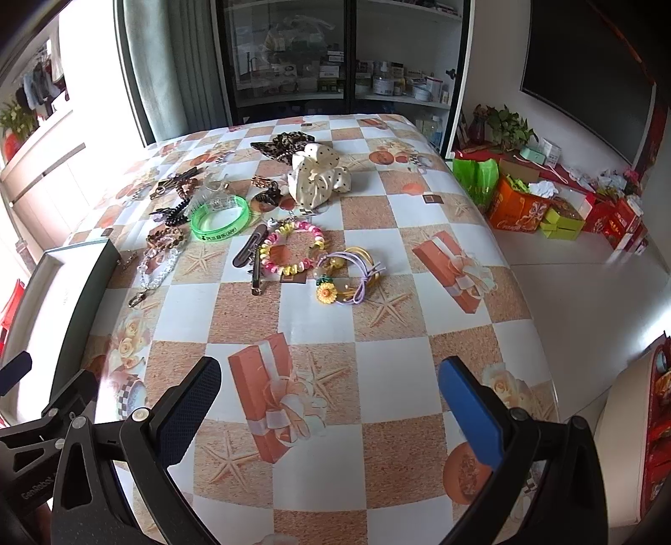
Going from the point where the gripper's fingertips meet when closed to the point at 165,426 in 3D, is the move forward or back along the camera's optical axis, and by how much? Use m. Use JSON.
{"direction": "back", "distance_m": 0.068}

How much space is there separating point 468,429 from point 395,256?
0.199 metres

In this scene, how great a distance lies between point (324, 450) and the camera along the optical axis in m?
0.153

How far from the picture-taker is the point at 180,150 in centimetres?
47.0

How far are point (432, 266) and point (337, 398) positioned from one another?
156 millimetres

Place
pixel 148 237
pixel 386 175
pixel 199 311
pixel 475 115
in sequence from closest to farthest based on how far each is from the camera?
pixel 199 311 < pixel 148 237 < pixel 386 175 < pixel 475 115

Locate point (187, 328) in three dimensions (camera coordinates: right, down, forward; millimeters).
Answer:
(-131, 39, 211)

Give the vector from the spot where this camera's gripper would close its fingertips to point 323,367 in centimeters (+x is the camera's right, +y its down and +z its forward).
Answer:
(-0.6, 2.5, 6.2)

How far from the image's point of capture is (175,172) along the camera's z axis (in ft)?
1.316

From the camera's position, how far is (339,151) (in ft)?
1.317

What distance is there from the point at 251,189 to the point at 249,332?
0.736 ft

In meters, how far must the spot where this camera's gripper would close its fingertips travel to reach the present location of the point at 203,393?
0.066

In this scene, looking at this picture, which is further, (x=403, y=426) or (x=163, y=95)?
(x=163, y=95)

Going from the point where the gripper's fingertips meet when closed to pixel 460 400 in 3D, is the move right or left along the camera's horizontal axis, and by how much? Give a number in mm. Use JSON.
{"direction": "right", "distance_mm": 50}

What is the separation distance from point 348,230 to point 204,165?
32.6cm

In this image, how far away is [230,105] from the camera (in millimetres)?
766

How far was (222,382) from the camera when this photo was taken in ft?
0.601

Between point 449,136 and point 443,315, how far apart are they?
1077 mm

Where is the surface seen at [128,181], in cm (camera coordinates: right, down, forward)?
(-43.8, -23.0, 40.2)

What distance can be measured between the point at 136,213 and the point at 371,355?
41.9 cm

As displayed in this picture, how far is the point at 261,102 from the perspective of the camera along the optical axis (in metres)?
0.798

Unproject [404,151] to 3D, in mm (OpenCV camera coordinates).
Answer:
(130, -231, 388)

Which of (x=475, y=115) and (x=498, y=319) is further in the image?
(x=475, y=115)

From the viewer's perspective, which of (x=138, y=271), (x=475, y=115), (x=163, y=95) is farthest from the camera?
(x=475, y=115)

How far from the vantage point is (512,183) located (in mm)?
927

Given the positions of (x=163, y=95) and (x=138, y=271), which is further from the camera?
(x=163, y=95)

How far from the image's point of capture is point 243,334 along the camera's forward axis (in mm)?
209
